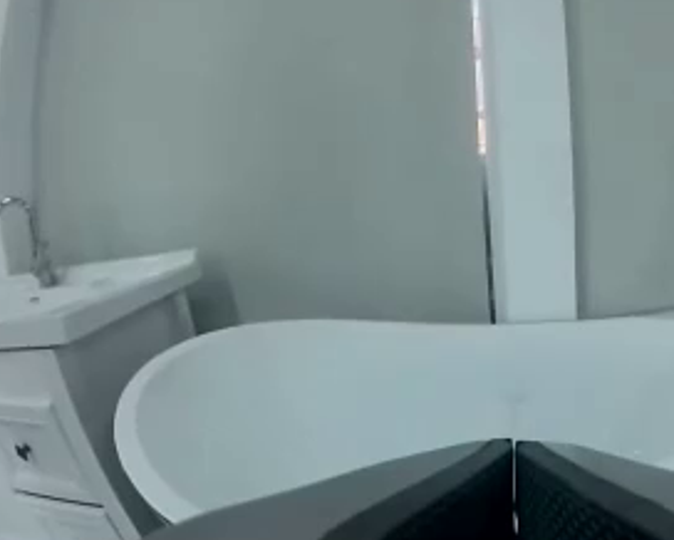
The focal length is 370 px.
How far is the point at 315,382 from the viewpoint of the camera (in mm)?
874

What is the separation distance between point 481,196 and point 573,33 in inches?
24.23

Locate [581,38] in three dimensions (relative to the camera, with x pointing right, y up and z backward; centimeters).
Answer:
(68.4, 74.7, -87.4)

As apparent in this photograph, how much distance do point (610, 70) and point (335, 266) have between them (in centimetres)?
106.6

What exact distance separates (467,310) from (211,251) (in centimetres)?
78.7

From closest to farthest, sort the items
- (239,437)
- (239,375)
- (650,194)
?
(239,437), (239,375), (650,194)

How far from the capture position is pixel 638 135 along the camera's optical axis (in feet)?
2.90

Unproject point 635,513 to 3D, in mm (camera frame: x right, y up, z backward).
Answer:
(54, -52, -51)

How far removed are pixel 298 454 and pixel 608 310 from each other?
1.02 meters

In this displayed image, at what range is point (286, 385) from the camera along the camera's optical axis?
848mm

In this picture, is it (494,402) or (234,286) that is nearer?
(494,402)

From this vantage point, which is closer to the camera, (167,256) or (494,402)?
(494,402)

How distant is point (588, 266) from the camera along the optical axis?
1000mm

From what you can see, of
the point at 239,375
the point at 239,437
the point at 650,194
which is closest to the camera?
the point at 239,437

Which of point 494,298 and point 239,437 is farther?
point 494,298

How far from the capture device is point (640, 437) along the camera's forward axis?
679 millimetres

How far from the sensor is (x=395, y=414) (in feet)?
2.87

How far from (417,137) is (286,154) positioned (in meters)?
0.38

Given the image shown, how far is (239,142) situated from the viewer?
1128 millimetres

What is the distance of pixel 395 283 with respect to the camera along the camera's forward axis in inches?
44.15

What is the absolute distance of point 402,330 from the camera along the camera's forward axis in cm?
94.9

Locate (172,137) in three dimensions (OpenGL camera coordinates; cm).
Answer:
(-51.0, 38.0, -116.1)

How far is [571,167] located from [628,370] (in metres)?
0.59
